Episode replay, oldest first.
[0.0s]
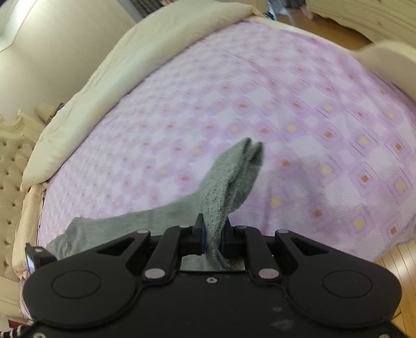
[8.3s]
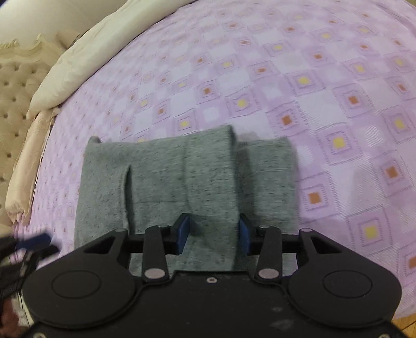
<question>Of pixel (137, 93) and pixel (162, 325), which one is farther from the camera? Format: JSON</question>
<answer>{"answer": "pixel (137, 93)"}</answer>
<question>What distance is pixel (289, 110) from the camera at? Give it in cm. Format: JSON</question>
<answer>{"answer_cm": 20}</answer>
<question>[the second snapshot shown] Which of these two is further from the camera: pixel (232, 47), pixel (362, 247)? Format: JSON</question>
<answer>{"answer": "pixel (232, 47)"}</answer>
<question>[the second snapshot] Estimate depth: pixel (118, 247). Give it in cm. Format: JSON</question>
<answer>{"answer_cm": 7}</answer>
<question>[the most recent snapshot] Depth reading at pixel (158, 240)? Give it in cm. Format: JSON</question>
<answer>{"answer_cm": 8}</answer>
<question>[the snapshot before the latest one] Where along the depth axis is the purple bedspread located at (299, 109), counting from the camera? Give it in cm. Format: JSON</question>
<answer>{"answer_cm": 30}</answer>
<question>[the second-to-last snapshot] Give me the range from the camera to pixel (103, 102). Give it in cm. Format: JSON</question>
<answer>{"answer_cm": 75}</answer>
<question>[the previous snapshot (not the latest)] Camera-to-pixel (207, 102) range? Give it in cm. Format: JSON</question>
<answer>{"answer_cm": 43}</answer>
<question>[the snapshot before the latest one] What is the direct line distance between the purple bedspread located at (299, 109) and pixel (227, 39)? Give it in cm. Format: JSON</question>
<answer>{"answer_cm": 47}</answer>
